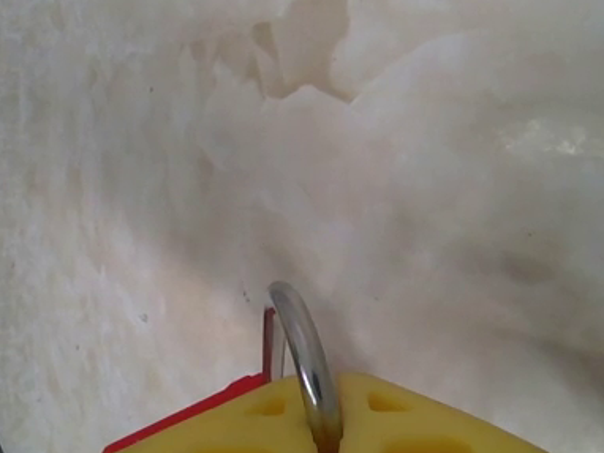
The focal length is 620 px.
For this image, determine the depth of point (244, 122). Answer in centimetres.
17.4 cm

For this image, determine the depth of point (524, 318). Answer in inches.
4.2 in

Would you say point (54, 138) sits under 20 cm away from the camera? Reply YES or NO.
NO

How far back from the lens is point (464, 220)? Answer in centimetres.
11.6 cm

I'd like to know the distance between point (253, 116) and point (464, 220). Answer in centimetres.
7.5 cm

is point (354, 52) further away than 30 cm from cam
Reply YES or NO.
NO

